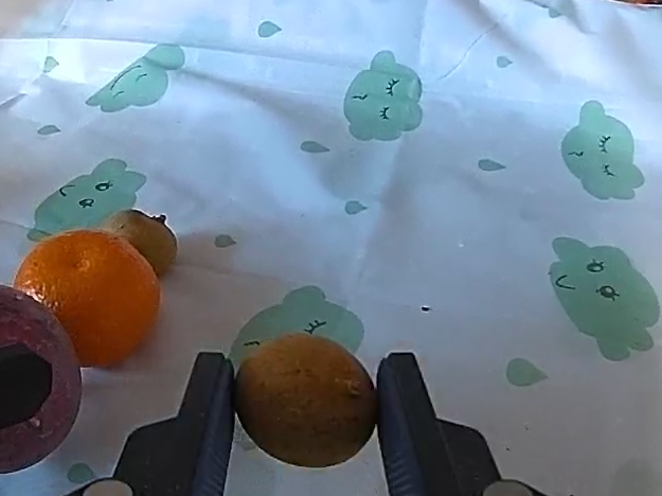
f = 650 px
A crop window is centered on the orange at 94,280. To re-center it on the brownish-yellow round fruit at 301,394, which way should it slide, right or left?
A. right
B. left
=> A
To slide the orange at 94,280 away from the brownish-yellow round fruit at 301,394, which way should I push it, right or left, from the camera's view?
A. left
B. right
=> A
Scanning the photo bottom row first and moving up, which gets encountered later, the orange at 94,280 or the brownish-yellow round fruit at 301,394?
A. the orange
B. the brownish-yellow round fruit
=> A
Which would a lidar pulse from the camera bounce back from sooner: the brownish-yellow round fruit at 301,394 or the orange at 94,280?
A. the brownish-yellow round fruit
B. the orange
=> A
